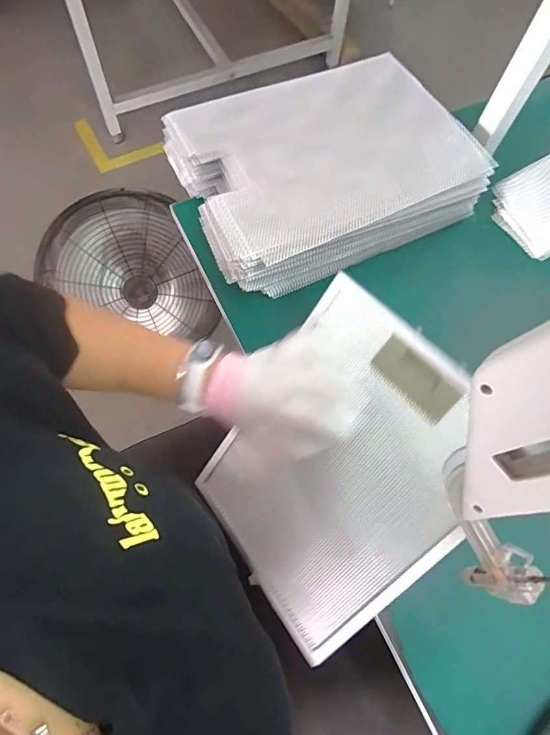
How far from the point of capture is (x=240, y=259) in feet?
1.643

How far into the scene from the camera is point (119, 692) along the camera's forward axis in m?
0.222

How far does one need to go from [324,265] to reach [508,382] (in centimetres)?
42.2

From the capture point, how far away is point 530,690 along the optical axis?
1.492 ft

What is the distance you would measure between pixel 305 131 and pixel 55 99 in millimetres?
2066

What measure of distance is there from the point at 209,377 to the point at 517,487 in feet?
1.013

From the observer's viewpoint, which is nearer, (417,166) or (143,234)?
(417,166)

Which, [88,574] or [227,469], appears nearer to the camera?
[88,574]

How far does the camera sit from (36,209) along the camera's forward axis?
1617 millimetres

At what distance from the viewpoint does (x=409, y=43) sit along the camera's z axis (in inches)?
73.42

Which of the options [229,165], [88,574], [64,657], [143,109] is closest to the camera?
[64,657]

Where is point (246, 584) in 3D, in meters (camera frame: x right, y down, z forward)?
(-0.044, 0.327, 0.671)

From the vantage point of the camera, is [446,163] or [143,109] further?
[143,109]

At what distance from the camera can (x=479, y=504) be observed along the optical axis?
211 millimetres

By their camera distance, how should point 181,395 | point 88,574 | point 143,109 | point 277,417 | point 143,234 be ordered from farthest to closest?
point 143,109, point 143,234, point 181,395, point 277,417, point 88,574

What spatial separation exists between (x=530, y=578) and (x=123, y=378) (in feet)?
1.173

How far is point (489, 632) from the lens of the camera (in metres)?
0.518

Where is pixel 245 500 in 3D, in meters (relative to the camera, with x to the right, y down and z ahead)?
(-0.038, 0.170, 0.568)

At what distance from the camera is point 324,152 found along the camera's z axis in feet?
1.815

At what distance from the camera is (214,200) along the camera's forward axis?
1.712 ft

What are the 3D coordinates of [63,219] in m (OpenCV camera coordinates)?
(-0.482, -0.337, 1.016)

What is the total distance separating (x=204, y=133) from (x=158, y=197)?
536mm

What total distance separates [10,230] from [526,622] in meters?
1.865
